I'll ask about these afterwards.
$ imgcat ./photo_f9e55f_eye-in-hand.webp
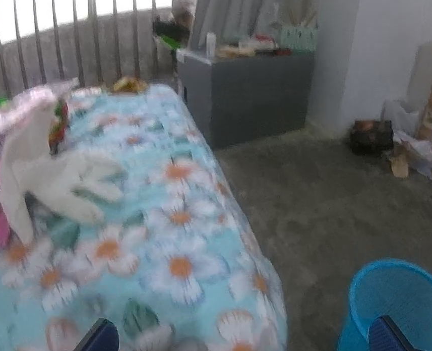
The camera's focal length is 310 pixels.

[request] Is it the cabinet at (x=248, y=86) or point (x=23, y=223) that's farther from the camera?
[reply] That would be the cabinet at (x=248, y=86).
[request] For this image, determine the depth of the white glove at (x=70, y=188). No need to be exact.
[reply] Roughly 1 foot.
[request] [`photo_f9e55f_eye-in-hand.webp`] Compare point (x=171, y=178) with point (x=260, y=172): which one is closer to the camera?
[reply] Should be point (x=171, y=178).
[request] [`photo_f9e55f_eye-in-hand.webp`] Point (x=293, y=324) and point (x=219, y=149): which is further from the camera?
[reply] Point (x=219, y=149), by depth.
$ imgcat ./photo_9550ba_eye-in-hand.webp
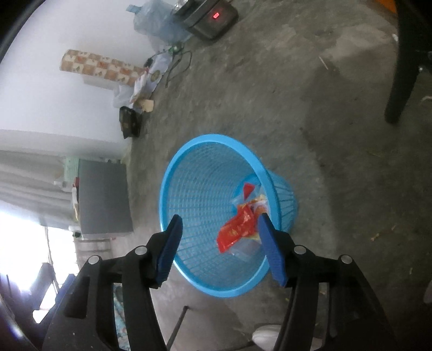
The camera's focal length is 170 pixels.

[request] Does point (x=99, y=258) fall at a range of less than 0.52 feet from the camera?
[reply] yep
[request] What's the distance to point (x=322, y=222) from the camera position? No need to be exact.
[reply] 1 foot.
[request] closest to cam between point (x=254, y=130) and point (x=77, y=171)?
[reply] Point (x=254, y=130) is closest.
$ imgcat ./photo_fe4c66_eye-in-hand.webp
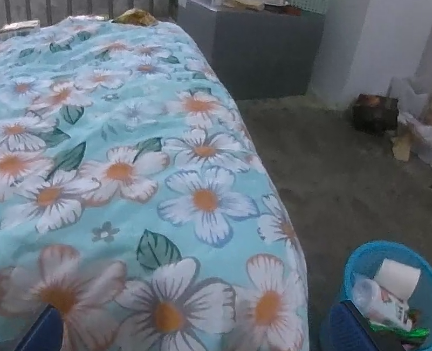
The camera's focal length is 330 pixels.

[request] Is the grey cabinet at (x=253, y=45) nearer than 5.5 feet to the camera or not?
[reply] yep
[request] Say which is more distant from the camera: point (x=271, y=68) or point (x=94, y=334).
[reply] Point (x=271, y=68) sits farther back.
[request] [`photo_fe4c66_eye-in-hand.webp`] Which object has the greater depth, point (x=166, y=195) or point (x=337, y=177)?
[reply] Point (x=337, y=177).
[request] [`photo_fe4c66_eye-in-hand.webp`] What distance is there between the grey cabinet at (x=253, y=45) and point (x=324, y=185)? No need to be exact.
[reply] Approximately 2 feet.
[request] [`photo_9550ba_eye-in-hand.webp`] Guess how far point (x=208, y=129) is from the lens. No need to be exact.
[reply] Around 2 feet.
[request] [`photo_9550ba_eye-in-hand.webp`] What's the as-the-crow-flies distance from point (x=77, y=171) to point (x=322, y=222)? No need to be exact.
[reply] Around 5 feet, point to point.
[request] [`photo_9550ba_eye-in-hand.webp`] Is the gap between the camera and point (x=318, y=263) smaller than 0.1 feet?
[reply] nope
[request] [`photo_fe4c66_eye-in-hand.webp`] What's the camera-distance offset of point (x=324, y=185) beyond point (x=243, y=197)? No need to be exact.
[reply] 3 feet, approximately.
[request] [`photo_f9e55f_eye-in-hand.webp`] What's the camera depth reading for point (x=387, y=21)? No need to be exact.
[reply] About 4 feet from the camera.
